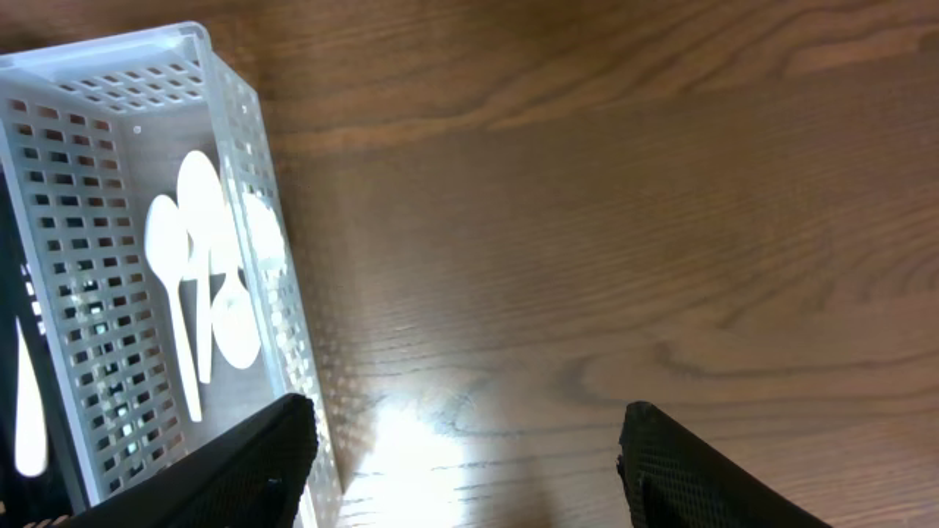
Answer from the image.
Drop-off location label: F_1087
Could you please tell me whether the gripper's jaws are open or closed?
Open
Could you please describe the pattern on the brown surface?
It has a wavy wood-grain pattern with darker streaks.
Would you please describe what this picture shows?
A gripper's two black jaws are held above a brown wooden surface, with a perforated grey basket holding white spoons on the left.
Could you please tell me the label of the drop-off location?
The drop-off location label is F_1087.
For alignment with the basket at (88, 176), is a left correction of the hand required? (Y/N)
Y
